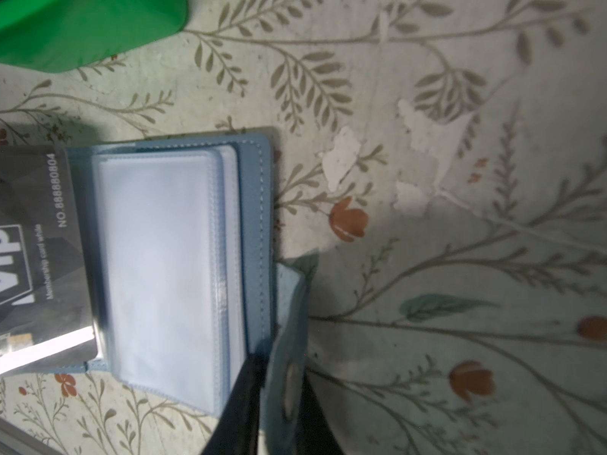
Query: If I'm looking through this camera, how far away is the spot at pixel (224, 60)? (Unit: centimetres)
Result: Roughly 8.6 centimetres from the viewpoint.
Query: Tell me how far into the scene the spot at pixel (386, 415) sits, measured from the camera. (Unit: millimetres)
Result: It's roughly 91 millimetres from the lens.
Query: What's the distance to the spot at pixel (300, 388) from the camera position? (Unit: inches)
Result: It's about 3.1 inches away.
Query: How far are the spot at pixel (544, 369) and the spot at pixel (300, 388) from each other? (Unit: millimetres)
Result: Just about 67 millimetres.
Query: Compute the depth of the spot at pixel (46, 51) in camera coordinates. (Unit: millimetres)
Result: It's roughly 81 millimetres from the lens.
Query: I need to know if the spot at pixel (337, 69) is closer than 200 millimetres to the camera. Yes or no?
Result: Yes.
